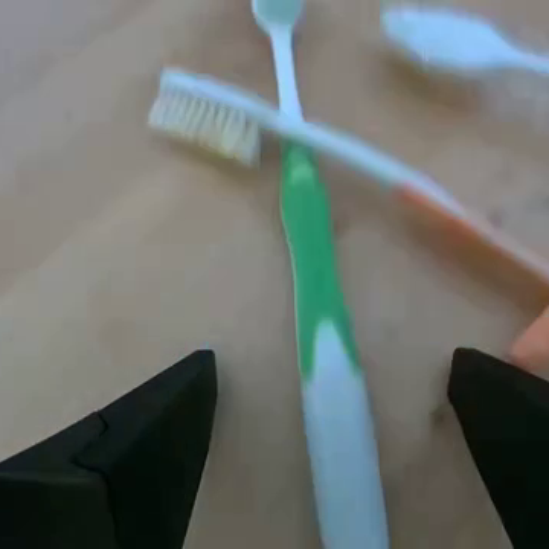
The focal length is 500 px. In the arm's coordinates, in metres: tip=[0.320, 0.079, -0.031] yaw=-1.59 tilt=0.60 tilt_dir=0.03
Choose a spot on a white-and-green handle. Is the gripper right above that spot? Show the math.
White-and-green handle: pixel (340, 443)
Going straight down, the gripper lands at: (331, 365)
Gap right in the picture ≈ -0.001 m
Gap up in the picture ≈ -0.015 m
Picture right, in the arm's axes = (cos(yaw), sin(yaw)) = (cos(-1.59), sin(-1.59)) = (-0.019, -1.000)
Picture up, in the arm's axes = (-sin(yaw), cos(yaw)) = (1.000, -0.019)
Move = gap right × picture right + gap up × picture up = -0.001 × (-0.019, -1.000) + (-0.015) × (1.000, -0.019) = (-0.015, 0.001) m
Goal = tip + move = (0.320, 0.079) + (-0.015, 0.001) = (0.305, 0.080) m
Length of the move = √((-0.015)² + 0.001²) = 0.015 m
Lined up (within 0.02 m)? 0.015 < 0.02, so yes
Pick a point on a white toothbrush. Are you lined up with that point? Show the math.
White toothbrush: pixel (199, 96)
Going straight down, the gripper lands at: (331, 365)
Gap right in the picture ≈ -0.028 m
Gap up in the picture ≈ 0.055 m
Picture right, in the arm's axes = (cos(yaw), sin(yaw)) = (cos(-1.59), sin(-1.59)) = (-0.019, -1.000)
Picture up, in the arm's axes = (-sin(yaw), cos(yaw)) = (1.000, -0.019)
Move = gap right × picture right + gap up × picture up = -0.028 × (-0.019, -1.000) + 0.055 × (1.000, -0.019) = (0.056, 0.027) m
Goal = tip + move = (0.320, 0.079) + (0.056, 0.027) = (0.376, 0.106) m
Length of the move = √(0.056² + 0.027²) = 0.062 m
Lined up (within 0.02 m)? 0.062 ≥ 0.02, so no
